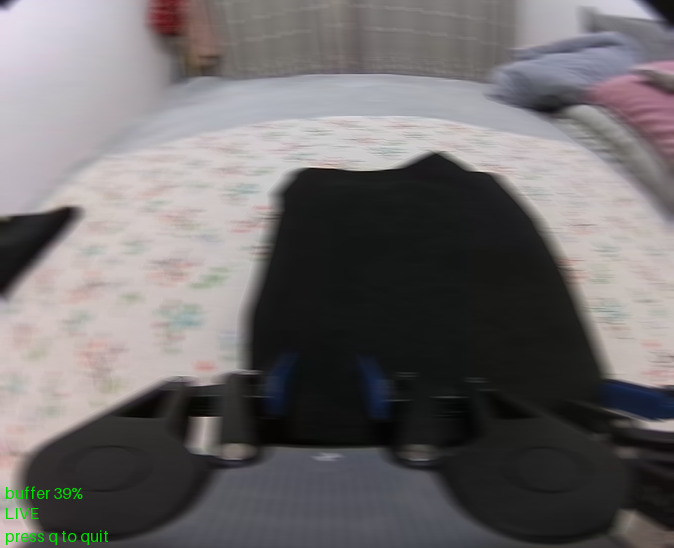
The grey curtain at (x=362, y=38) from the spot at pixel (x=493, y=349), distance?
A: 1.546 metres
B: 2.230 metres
B: 2.230 metres
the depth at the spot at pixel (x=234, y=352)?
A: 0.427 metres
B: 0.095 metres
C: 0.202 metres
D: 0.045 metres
C: 0.202 metres
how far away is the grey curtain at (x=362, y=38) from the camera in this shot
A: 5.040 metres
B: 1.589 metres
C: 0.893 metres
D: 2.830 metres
B: 1.589 metres
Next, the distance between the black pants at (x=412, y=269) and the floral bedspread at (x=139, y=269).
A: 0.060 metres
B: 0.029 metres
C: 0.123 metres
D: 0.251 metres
D: 0.251 metres
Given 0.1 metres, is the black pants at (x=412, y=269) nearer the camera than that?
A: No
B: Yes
A: No
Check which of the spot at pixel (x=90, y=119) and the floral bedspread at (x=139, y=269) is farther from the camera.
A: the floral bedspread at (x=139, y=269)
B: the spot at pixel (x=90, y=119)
B: the spot at pixel (x=90, y=119)
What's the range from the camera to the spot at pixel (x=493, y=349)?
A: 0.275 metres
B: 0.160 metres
B: 0.160 metres
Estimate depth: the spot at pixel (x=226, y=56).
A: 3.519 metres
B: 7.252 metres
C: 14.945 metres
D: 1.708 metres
D: 1.708 metres
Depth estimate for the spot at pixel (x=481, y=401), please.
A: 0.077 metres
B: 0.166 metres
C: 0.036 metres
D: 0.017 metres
A: 0.077 metres
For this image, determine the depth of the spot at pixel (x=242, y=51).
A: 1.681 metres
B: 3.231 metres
A: 1.681 metres
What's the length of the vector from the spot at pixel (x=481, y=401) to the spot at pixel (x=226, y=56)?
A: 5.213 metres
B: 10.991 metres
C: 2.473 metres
C: 2.473 metres
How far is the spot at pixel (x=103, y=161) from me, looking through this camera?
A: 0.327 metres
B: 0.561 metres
B: 0.561 metres
